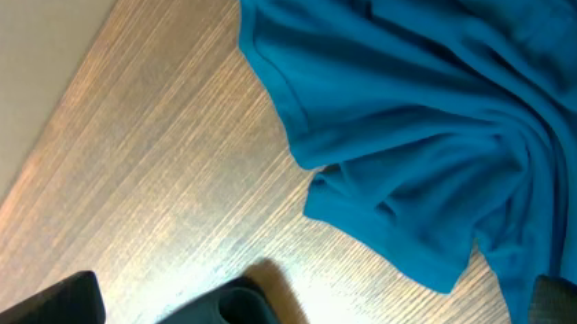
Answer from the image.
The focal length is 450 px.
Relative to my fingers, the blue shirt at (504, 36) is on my right.
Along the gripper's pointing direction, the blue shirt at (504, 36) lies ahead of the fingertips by 0.21 m.
